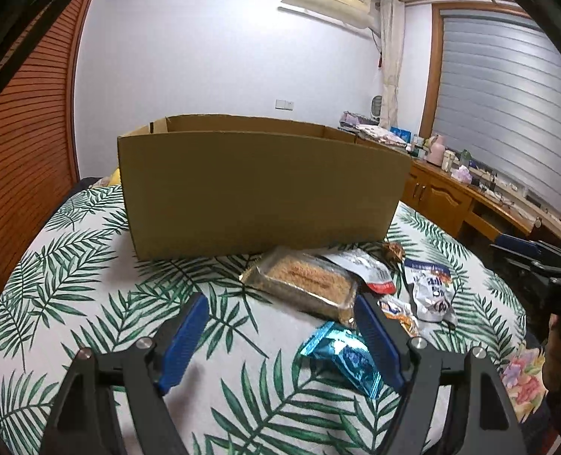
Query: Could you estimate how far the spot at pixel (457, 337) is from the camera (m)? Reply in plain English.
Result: 0.155 m.
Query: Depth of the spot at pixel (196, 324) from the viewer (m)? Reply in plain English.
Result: Looks like 0.095 m.
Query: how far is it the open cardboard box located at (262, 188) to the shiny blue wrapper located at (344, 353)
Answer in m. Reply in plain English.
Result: roughly 0.147 m
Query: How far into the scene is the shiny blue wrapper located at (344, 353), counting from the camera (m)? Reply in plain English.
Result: The shiny blue wrapper located at (344, 353) sits about 0.129 m away.
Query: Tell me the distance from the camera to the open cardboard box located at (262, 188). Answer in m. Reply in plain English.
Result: Its depth is about 0.199 m.
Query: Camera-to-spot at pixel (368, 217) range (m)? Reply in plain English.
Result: The depth is 0.263 m.
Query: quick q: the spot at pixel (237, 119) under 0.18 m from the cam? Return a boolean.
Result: False
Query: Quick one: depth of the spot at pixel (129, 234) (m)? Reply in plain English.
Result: Around 0.234 m.
